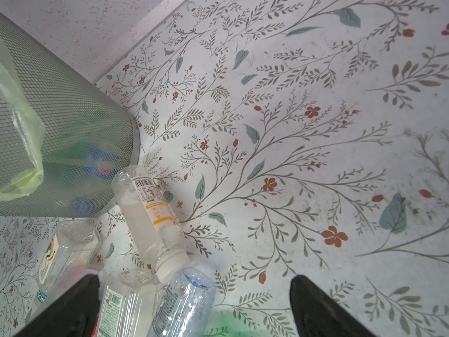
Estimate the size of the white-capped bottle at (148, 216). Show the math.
Actual span ≈ 14.5 cm
Edges: (125, 168), (175, 272)
Span in pixels = √((175 - 125)² + (272 - 168)²) = 115 px
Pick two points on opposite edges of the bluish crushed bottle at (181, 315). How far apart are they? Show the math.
Actual span ≈ 5.0 cm
Edges: (158, 308), (206, 324)
Span in pixels = √((206 - 158)² + (324 - 308)²) = 51 px
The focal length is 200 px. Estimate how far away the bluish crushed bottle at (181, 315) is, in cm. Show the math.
Distance from the camera = focal length × actual span / span in pixels = 200 × 5.0 / 51 = 19.6 cm
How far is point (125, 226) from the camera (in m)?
0.329
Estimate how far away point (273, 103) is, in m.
0.252
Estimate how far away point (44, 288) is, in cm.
30.4
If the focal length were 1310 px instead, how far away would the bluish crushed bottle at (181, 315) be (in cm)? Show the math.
Distance from the camera = focal length × actual span / span in pixels = 1310 × 5.0 / 51 = 128.4 cm
